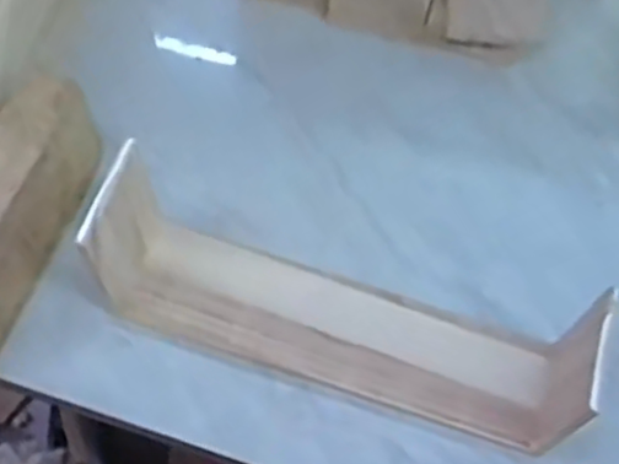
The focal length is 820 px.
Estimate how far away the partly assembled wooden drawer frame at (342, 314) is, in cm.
58.4
